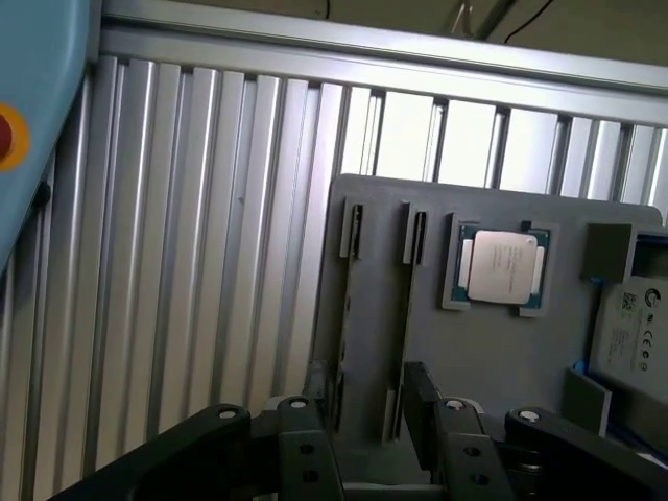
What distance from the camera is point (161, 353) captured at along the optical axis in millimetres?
268

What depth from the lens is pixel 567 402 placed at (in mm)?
255

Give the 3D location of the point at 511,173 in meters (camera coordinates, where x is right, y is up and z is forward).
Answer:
(0.112, 0.051, 0.257)

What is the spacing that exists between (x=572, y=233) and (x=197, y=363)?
251 mm

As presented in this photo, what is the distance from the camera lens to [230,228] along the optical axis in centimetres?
26.3

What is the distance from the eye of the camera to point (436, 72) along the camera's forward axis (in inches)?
10.09

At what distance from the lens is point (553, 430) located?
0.307ft

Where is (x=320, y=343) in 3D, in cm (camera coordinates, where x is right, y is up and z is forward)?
(-0.8, -5.7, 26.3)

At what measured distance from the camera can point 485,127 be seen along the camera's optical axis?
25.5cm

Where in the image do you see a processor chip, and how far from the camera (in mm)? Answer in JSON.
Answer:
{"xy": [501, 267], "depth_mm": 241}

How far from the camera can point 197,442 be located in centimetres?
8.7

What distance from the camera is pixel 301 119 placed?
256mm

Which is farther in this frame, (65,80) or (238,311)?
(238,311)

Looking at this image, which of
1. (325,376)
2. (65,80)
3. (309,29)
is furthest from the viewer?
(309,29)

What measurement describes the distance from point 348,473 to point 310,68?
0.258 meters

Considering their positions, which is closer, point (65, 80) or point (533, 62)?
point (65, 80)

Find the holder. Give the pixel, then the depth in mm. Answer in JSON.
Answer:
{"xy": [470, 354], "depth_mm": 257}

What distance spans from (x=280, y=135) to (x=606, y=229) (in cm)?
20.1

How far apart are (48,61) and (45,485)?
0.265m
